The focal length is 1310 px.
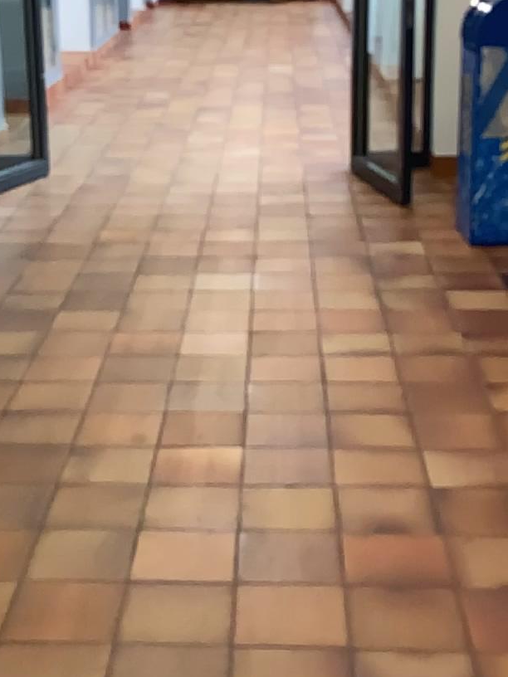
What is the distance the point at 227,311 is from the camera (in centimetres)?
492

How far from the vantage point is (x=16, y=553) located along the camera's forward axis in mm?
3166

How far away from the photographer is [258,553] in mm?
3171

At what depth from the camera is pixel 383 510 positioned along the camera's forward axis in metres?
3.39

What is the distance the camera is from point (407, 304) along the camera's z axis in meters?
4.99

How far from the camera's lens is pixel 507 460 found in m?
3.68

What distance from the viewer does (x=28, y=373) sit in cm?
431
